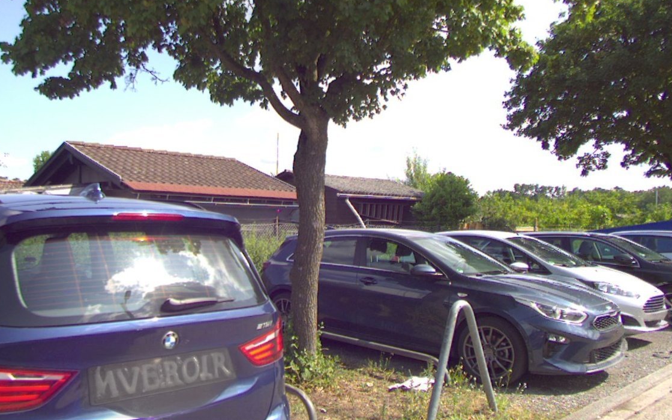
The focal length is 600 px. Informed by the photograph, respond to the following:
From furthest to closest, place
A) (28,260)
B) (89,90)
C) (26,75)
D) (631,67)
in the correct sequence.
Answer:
1. (631,67)
2. (89,90)
3. (26,75)
4. (28,260)

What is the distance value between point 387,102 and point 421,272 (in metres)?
1.73

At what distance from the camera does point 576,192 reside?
131 feet

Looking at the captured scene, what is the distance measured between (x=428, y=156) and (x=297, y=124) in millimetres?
50020

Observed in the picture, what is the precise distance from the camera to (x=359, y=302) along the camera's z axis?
697cm

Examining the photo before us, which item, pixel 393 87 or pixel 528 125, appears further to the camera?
pixel 528 125

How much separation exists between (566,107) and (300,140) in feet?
51.1

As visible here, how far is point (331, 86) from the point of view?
5665 millimetres

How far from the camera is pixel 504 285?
6127 mm

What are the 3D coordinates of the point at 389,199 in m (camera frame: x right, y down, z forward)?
(1.59, -0.31, 18.84)

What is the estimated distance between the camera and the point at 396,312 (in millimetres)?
6778

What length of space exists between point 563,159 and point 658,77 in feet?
16.5

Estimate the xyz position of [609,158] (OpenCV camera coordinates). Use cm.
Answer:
(880, -161, 2120)

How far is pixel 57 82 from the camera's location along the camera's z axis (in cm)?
514

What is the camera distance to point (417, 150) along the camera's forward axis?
5428cm

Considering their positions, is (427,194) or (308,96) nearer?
(308,96)

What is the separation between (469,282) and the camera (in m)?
6.29

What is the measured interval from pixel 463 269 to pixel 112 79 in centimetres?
403

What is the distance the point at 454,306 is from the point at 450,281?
28cm

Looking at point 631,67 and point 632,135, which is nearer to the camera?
point 631,67

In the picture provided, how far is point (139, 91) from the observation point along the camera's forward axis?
6281 mm

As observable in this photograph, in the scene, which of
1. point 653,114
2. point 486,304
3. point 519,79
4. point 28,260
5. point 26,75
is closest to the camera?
point 28,260

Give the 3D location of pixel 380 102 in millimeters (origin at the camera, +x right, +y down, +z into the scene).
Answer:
(413, -1012, 5994)
